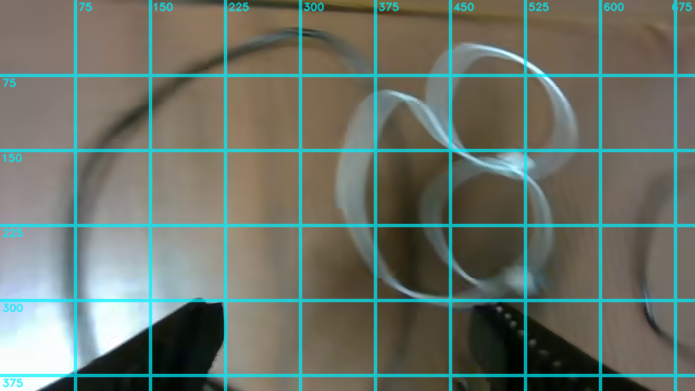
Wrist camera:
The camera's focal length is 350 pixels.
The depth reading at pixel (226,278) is 0.208 m.
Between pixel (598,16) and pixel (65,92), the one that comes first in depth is pixel (65,92).
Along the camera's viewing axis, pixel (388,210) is 0.243 m out.
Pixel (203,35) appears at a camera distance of 0.228 m.
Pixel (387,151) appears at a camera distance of 0.250 m.
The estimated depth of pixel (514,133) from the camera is 0.282 m.
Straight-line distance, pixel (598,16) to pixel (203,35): 0.354 m.
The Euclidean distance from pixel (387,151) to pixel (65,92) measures 0.198 m.
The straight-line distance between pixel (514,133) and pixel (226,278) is 0.240 m.
